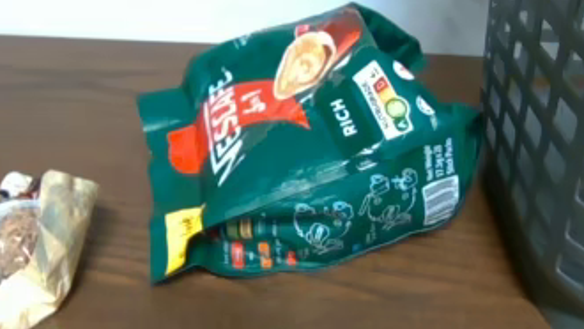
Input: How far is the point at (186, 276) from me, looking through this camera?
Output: 13.2 in
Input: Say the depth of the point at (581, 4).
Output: 9.2 in
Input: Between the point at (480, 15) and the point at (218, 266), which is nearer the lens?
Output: the point at (218, 266)
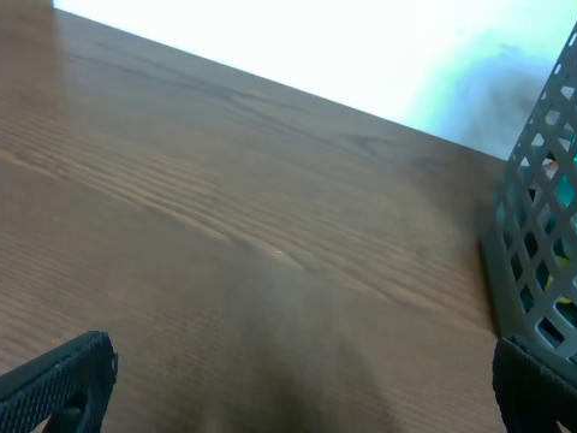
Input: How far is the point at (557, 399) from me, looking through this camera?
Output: 2.7 in
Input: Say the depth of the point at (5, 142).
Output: 14.0 in
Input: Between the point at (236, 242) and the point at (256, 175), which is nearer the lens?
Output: the point at (236, 242)
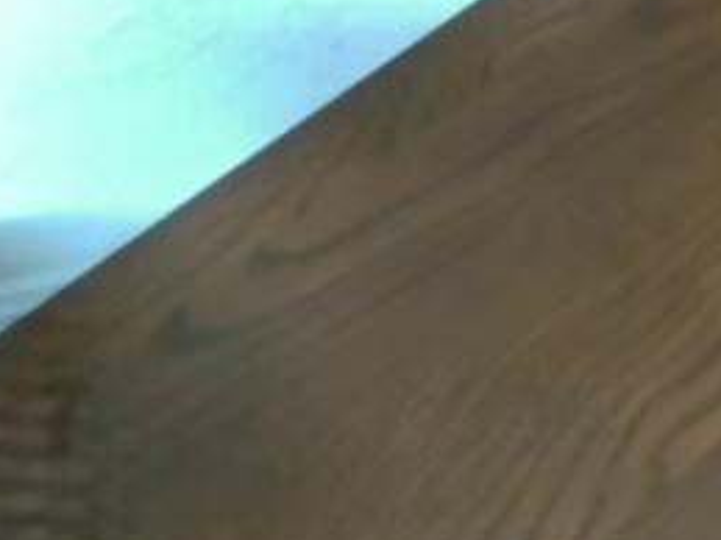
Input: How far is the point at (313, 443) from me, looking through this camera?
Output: 22.1 in
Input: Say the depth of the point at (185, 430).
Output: 23.1 in
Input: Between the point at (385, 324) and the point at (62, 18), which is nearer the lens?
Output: the point at (62, 18)
